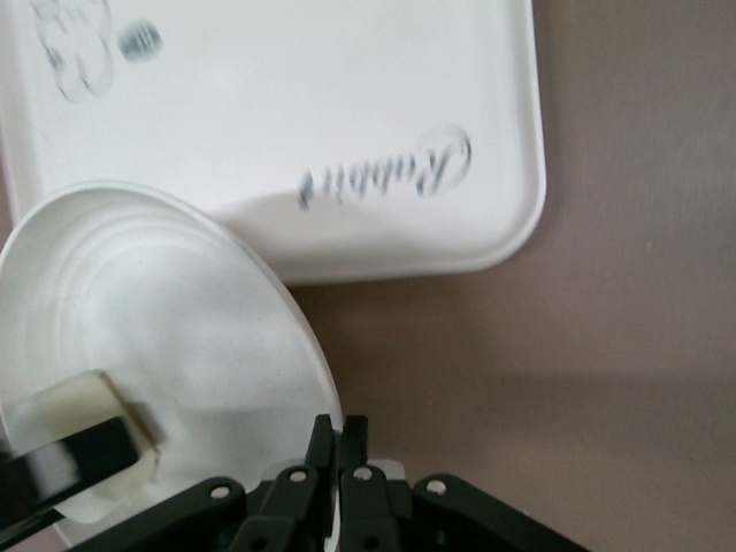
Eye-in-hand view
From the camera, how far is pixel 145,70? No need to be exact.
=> 25 cm, roughly.
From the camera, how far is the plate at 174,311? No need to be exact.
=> 19 cm, roughly.
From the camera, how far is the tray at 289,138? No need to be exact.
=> 22 cm, roughly.
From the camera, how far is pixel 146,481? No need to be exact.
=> 21 cm, roughly.
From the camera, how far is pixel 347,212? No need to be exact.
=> 22 cm, roughly.
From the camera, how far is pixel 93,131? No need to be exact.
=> 26 cm, roughly.
